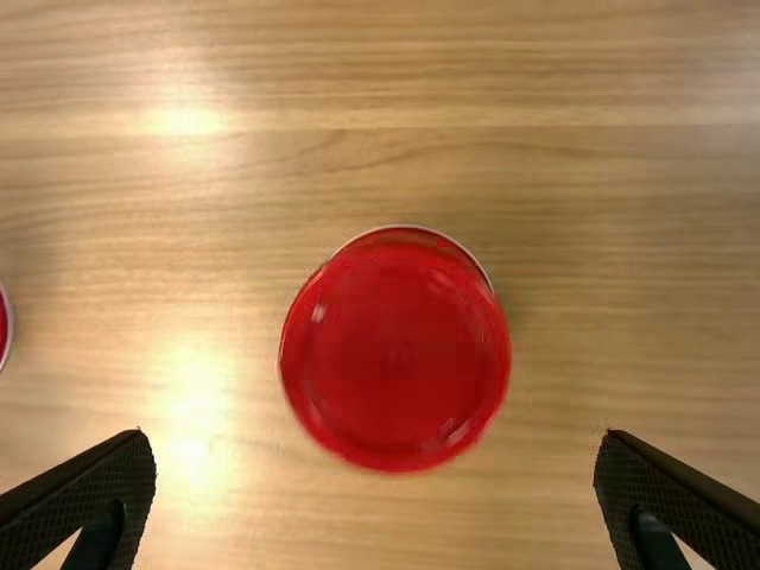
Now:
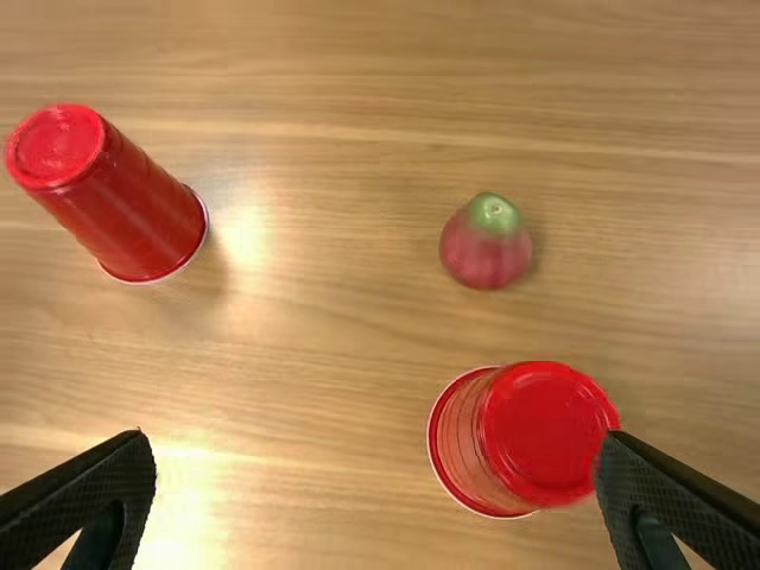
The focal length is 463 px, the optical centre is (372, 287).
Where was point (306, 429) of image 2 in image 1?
out of view
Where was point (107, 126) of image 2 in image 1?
out of view
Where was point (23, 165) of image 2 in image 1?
out of view
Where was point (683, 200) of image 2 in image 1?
[741, 202]
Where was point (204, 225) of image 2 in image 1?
[6, 310]
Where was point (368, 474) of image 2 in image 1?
out of view
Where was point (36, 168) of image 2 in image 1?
out of view
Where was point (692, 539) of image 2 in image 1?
on the gripper
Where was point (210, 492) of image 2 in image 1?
out of view
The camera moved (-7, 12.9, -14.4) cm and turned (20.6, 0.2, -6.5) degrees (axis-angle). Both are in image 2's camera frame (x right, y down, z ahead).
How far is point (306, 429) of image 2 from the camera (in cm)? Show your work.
Same point in image 1: out of view, so can't triangulate
Depth by eye ≈ 31.9 cm
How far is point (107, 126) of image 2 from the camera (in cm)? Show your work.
Same point in image 1: out of view, so can't triangulate
Depth by eye ≈ 28.2 cm
